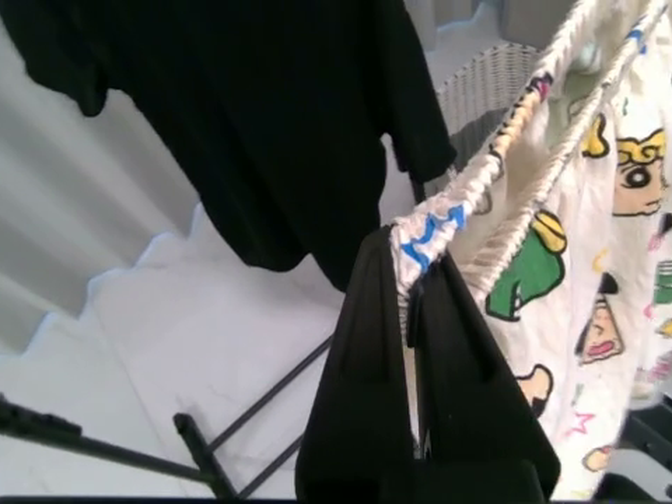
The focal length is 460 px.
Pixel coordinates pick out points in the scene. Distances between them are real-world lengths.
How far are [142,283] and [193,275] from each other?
17.3cm

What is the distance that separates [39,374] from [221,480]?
0.693 meters

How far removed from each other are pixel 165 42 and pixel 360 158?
25.1 cm

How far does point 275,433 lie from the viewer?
108.6 cm

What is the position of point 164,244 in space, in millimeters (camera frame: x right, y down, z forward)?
(-550, -24, 1506)

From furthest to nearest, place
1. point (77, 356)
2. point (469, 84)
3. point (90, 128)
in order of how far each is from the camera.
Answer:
point (77, 356), point (90, 128), point (469, 84)

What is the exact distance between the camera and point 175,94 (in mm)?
528

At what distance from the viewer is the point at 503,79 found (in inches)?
40.20

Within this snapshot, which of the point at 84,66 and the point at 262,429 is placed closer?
the point at 84,66

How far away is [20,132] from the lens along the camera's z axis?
1.104 m

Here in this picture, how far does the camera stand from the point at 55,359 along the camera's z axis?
1.368 metres

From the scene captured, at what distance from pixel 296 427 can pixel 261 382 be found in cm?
15.3

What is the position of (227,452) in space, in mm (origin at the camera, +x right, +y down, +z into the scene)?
(-255, 476, 1091)

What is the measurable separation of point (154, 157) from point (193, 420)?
2.428 feet

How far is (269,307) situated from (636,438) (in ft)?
3.128

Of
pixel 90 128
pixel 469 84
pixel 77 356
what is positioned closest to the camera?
pixel 469 84

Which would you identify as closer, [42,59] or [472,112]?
[42,59]

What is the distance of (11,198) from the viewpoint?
3.901 feet

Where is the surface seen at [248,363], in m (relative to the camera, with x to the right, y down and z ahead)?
(-0.226, 0.291, 1.206)

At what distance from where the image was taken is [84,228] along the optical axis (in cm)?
133.3

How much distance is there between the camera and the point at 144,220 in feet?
4.761

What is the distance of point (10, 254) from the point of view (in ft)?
4.088

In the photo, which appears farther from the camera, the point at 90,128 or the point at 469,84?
the point at 90,128
